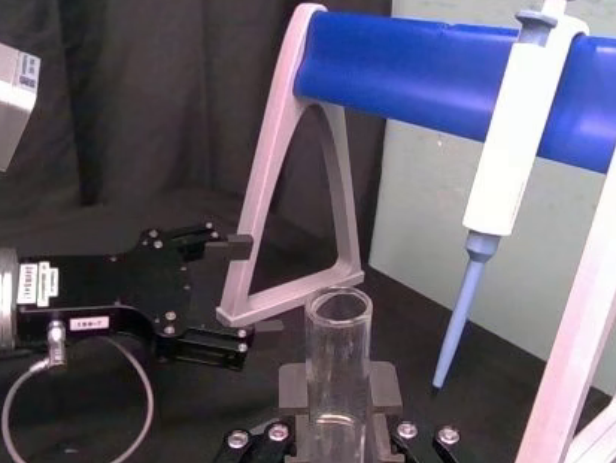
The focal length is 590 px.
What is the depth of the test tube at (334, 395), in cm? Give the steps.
Real span ≈ 1.5 cm
Endpoints: (308, 395), (369, 395)
Span in pixels = 369 − 308 = 61 px
Distance from the camera = focal length × real span / span in pixels = 590 × 1.5 / 61 = 14.5 cm
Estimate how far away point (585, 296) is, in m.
0.300
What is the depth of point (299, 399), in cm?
14.4
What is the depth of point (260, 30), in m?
0.844
